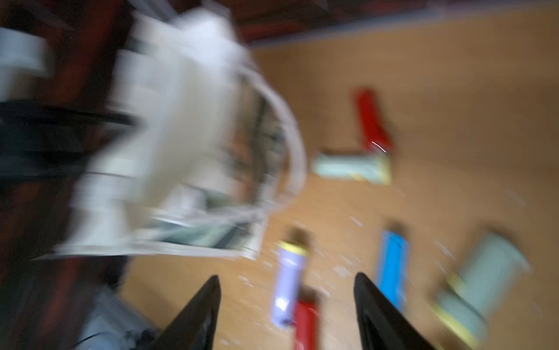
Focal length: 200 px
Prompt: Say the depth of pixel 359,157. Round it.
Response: approx. 33 centimeters

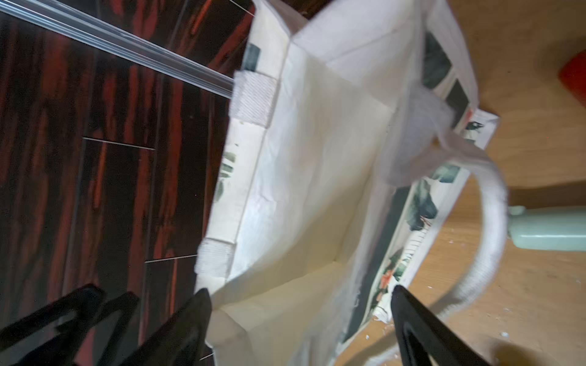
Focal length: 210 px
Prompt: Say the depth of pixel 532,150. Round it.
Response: approx. 21 centimeters

